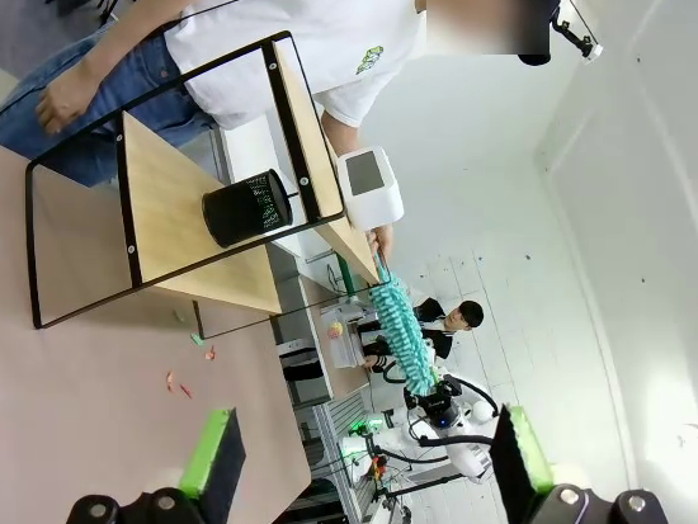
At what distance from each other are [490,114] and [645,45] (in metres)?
1.28

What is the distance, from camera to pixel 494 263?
11.914 feet

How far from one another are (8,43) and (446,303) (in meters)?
3.42

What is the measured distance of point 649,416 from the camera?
2.66 metres

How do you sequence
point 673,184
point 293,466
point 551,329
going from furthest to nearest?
1. point 551,329
2. point 673,184
3. point 293,466

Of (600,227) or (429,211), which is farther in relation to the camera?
(429,211)

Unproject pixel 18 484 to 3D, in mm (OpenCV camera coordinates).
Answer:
(-311, 204, 316)

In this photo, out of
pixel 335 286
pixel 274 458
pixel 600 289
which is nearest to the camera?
pixel 274 458

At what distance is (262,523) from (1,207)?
0.69 meters

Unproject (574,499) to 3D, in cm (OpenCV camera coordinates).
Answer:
(4.9, 5.1, 8.3)

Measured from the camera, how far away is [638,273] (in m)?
2.48

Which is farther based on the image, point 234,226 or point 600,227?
point 600,227

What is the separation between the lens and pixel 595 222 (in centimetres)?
295.1

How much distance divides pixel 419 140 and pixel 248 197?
2720 millimetres

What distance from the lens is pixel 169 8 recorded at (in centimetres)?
57.8

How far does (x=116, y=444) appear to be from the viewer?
48.1cm

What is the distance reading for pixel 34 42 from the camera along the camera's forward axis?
1.58m

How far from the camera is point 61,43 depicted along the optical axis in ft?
5.86

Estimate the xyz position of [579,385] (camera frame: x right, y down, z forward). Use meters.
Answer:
(1.869, 0.975, 3.313)

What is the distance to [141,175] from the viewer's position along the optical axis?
0.45 meters

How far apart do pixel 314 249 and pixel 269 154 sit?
2.425 feet

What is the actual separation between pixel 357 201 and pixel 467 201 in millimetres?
3373

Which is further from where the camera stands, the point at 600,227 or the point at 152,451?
the point at 600,227
